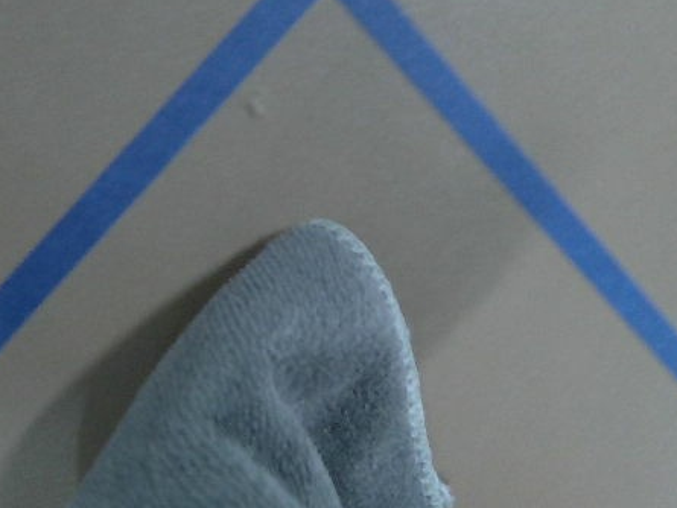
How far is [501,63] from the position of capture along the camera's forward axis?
190 millimetres

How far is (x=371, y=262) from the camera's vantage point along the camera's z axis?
0.591 feet

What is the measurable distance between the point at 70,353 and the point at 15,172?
0.045 m

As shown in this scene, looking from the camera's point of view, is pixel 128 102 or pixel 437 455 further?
pixel 437 455

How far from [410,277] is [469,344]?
0.028 meters

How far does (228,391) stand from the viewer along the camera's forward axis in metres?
0.157

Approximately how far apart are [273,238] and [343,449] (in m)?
0.055

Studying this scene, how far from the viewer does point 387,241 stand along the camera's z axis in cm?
18.9

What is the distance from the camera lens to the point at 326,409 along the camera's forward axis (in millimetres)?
168

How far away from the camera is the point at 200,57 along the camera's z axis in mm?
165

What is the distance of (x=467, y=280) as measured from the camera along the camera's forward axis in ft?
0.655

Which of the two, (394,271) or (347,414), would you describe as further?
(394,271)

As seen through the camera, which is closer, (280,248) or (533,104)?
(280,248)

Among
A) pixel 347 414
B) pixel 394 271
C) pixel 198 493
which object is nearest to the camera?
pixel 198 493

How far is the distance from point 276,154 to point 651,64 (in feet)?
0.361

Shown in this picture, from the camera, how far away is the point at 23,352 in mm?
164

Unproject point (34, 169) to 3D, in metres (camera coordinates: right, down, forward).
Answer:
(-0.070, -0.019, 0.157)

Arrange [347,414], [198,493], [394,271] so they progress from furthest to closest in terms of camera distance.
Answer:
1. [394,271]
2. [347,414]
3. [198,493]

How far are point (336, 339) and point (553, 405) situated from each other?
85 mm

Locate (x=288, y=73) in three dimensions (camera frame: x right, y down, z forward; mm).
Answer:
(-12, -44, 172)

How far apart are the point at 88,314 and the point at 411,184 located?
89mm

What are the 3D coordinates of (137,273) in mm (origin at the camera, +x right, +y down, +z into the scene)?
(-49, 5, 169)

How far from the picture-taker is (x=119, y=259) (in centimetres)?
16.7
